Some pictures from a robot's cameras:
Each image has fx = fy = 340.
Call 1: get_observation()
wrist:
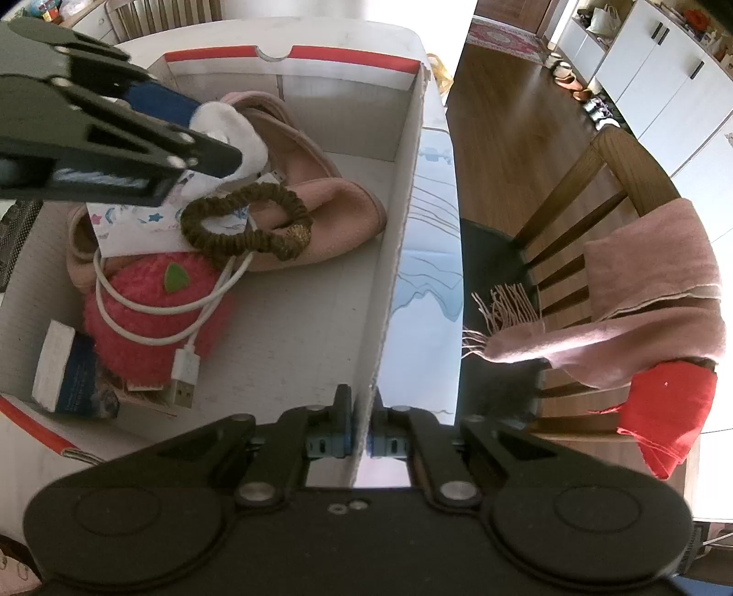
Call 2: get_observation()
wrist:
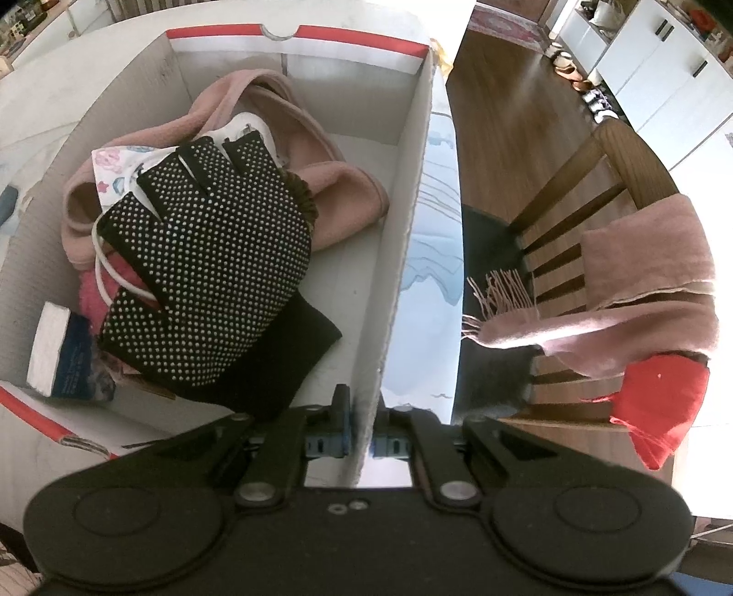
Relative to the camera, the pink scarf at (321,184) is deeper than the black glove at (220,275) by 0.049 meters.
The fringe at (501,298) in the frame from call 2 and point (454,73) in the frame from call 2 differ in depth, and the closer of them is the fringe at (501,298) in the frame from call 2.
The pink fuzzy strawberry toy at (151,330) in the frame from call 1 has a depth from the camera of 0.143 meters.
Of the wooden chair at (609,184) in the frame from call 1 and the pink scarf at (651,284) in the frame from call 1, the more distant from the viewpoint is the wooden chair.
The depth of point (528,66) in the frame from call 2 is 1.520 meters.
